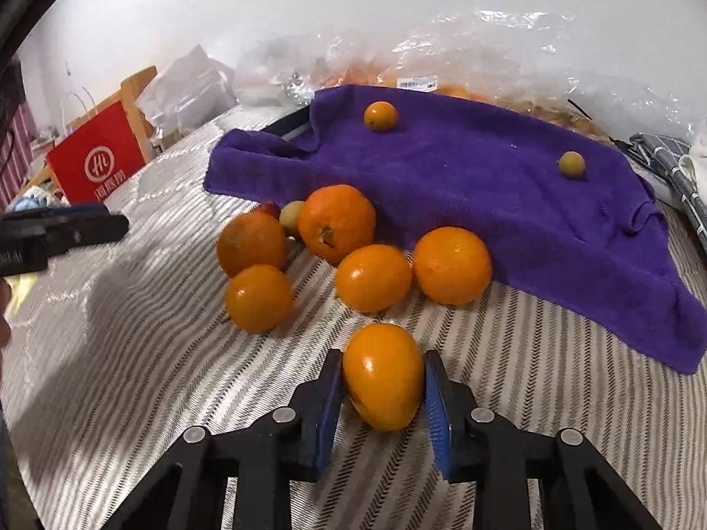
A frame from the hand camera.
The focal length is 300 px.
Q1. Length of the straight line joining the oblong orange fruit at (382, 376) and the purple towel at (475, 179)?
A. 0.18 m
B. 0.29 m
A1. A

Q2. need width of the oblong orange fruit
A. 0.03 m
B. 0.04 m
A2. A

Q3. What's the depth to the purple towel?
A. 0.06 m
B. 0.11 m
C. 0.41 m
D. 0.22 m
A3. D

